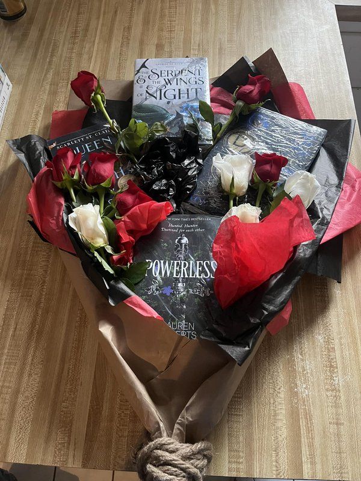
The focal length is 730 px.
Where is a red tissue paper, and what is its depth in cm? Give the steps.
Location: (257, 248)
Edge pixels: (215, 285), (304, 207)
Apparent span = √((304 - 215)² + (285 - 207)²) = 118 px
Physical span ≈ 18.0 cm
Distance = focal length · physical span / apparent span = 730 · 18.0 / 118 = 111.4 cm
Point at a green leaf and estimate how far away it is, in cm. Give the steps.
Location: (110, 230)
Edge pixels: (106, 216), (114, 246)
Apparent span = √((114 - 106)² + (246 - 216)²) = 31 px
Physical span ≈ 5.1 cm
Distance = focal length · physical span / apparent span = 730 · 5.1 / 31 = 120.1 cm
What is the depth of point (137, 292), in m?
1.176
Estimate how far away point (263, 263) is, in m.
1.106
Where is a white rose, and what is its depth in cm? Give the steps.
Location: (89, 225)
Edge pixels: (77, 207), (102, 246)
Apparent span = √((102 - 77)² + (246 - 207)²) = 46 px
Physical span ≈ 7.5 cm
Distance = focal length · physical span / apparent span = 730 · 7.5 / 46 = 119.0 cm
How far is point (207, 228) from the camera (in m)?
1.229
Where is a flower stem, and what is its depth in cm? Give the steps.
Location: (103, 111)
Edge pixels: (94, 95), (117, 133)
Apparent span = √((117 - 94)² + (133 - 95)²) = 44 px
Physical span ≈ 8.4 cm
Distance = focal length · physical span / apparent span = 730 · 8.4 / 44 = 139.4 cm
